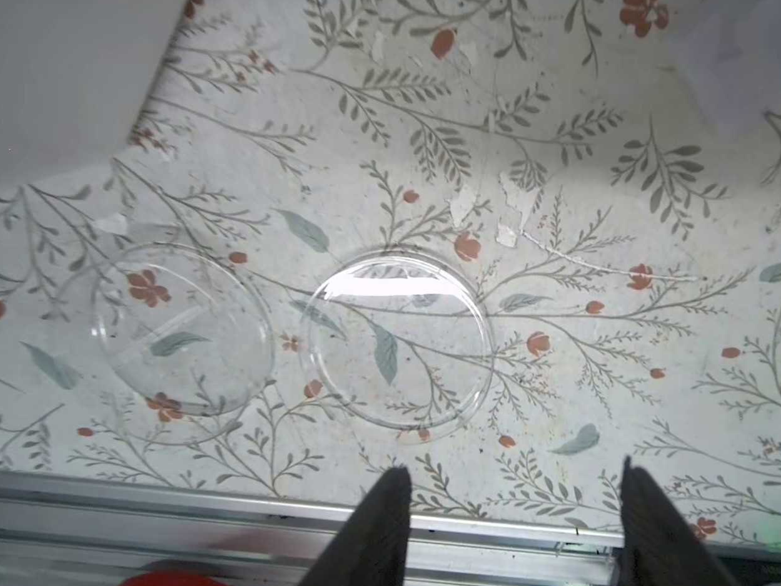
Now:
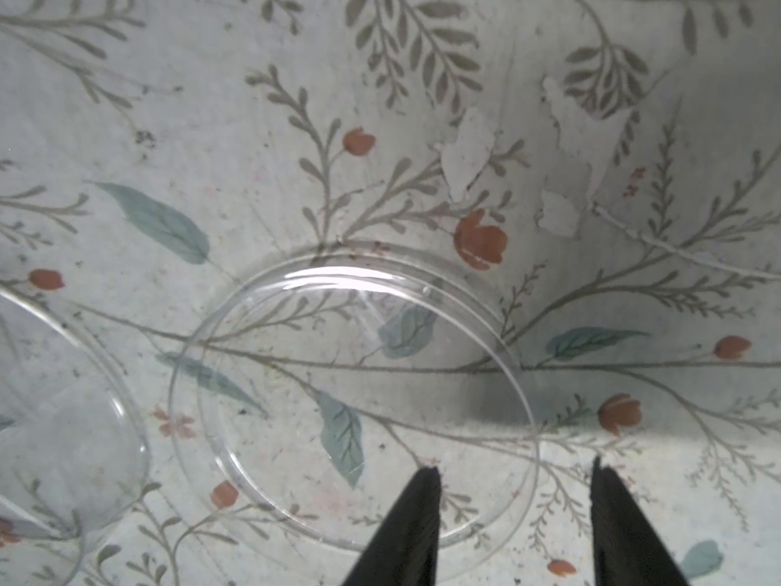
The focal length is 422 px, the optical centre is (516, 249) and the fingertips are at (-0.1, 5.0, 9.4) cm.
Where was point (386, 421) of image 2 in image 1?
[412, 344]
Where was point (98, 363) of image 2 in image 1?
[256, 305]
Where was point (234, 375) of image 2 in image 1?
[331, 314]
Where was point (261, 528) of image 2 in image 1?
[331, 412]
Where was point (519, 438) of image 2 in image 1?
[483, 356]
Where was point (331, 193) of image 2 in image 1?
[394, 220]
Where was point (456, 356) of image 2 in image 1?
[452, 307]
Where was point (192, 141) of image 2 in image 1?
[329, 192]
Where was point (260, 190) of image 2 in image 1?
[359, 217]
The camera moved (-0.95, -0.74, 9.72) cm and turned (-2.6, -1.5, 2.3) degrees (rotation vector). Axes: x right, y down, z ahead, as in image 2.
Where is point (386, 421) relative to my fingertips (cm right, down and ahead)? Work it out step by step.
Same point in image 1: (412, 344)
Lens distortion: small
With the camera's turn undone = (412, 344) rotated by (2.6, 1.5, -2.3) degrees = (428, 327)
Disparity in y = 327 - 421 = -94 px
Pixels from centre = 327 - 249 = 78 px
Depth = (focal length · move down - pixels from centre · move ahead) / disparity = (422 · (-0.74) - 78 · 9.72) / (-94) = (-312.28 - 758.16) / (-94) = -1070.44 / (-94) = 11.4 cm
Right of the camera ≈ -3.5 cm
Down from the camera ≈ 4.3 cm
Offset = (right, down, depth) - fingertips = (-3.5, 4.3, 11.4) - (-0.1, 5.0, 9.4) = (-3.4, -0.7, 2.0) cm
Is that point where the fingertips would close? no
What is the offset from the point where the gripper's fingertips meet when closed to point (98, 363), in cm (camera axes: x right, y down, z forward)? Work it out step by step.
Same point in image 1: (256, 305)
Lens distortion: small
With the camera's turn undone = (256, 305) rotated by (2.6, 1.5, -2.3) degrees = (274, 295)
Disparity in x = 274 - 98 = 176 px
Pixels from centre = 274 - 516 = -242 px
Depth = (focal length · move right - pixels from centre · move ahead) / disparity = (422 · (-0.95) - (-242) · 9.72) / 176 = (-400.9 - (-2352.24)) / 176 = 1951.34 / 176 = 11.1 cm
Right of the camera ≈ -11.0 cm
Down from the camera ≈ 2.8 cm
Offset = (right, down, depth) - fingertips = (-11.0, 2.8, 11.1) - (-0.1, 5.0, 9.4) = (-10.9, -2.2, 1.7) cm
Is that point where the fingertips would close? no
